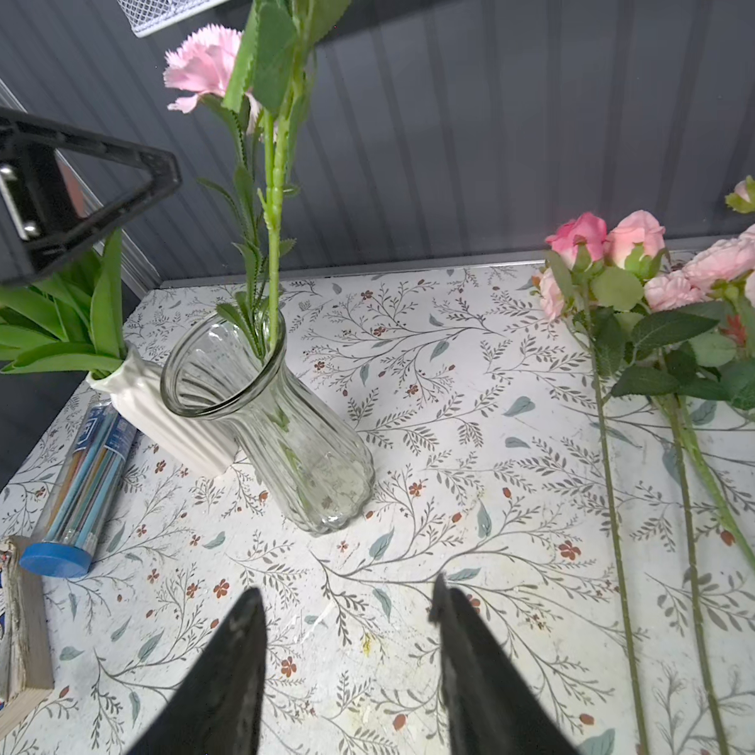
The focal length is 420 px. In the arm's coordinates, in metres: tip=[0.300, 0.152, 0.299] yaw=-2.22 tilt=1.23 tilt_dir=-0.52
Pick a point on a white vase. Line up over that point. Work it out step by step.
White vase: pixel (196, 444)
Going straight down, the gripper lands at: (495, 733)
Gap right in the image ~ -0.267 m
Gap up in the image ~ 0.231 m
Image right, in the arm's axes = (cos(yaw), sin(yaw)) = (cos(-2.22), sin(-2.22)) = (-0.605, -0.797)
Image up, in the arm's axes = (-sin(yaw), cos(yaw)) = (0.797, -0.605)
Move = gap right * image right + gap up * image up = -0.267 * (-0.605, -0.797) + 0.231 * (0.797, -0.605) = (0.346, 0.073) m
Goal = tip + move = (0.300, 0.152) + (0.346, 0.073) = (0.646, 0.225) m
Length of the move = sqrt(0.346**2 + 0.073**2) = 0.354 m
Lined up to begin with (within 0.02 m)? 0.354 >= 0.02, so no
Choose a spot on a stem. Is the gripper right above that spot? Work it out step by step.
Stem: pixel (683, 426)
Going straight down, the gripper lands at: (495, 733)
Gap right in the image ~ 0.195 m
Gap up in the image ~ 0.186 m
Image right, in the arm's axes = (cos(yaw), sin(yaw)) = (cos(-2.22), sin(-2.22)) = (-0.605, -0.797)
Image up, in the arm's axes = (-sin(yaw), cos(yaw)) = (0.797, -0.605)
Move = gap right * image right + gap up * image up = 0.195 * (-0.605, -0.797) + 0.186 * (0.797, -0.605) = (0.030, -0.268) m
Goal = tip + move = (0.300, 0.152) + (0.030, -0.268) = (0.330, -0.116) m
Length of the move = sqrt(0.030**2 + (-0.268)**2) = 0.270 m
Lined up (within 0.02 m)? 0.270 >= 0.02, so no
